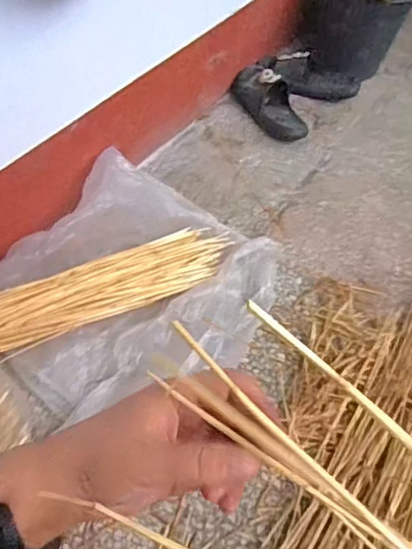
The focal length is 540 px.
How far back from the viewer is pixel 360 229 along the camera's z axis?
1245 mm

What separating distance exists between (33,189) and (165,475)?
2.538 feet

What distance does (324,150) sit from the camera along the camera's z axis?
4.598 ft

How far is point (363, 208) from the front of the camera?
1.284m

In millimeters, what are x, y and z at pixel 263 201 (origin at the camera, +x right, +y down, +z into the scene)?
(121, -166, 1245)

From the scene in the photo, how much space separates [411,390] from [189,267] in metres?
0.427

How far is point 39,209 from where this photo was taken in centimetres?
100.3

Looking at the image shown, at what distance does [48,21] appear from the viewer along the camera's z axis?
0.726 m

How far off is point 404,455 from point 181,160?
0.775 meters

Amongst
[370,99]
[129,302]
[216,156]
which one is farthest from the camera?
[370,99]

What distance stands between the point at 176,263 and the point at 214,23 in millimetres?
551

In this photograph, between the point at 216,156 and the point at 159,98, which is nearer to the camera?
the point at 159,98

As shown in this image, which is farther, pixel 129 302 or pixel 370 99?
pixel 370 99

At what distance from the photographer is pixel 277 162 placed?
4.423ft

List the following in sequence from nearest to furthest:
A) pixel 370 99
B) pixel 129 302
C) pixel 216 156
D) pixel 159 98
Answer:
1. pixel 129 302
2. pixel 159 98
3. pixel 216 156
4. pixel 370 99

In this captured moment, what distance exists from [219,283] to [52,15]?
51.4cm

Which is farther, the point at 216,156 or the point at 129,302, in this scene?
the point at 216,156

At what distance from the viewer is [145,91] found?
1.103 meters

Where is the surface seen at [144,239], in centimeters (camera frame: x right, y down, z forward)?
(-12.4, -7.0, 104.3)

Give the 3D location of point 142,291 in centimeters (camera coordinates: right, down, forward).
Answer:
(-11.8, 2.9, 95.9)

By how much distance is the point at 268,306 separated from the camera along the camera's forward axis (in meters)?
1.074

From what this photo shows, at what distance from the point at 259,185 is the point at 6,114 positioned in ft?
2.151

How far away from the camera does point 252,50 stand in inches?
57.11
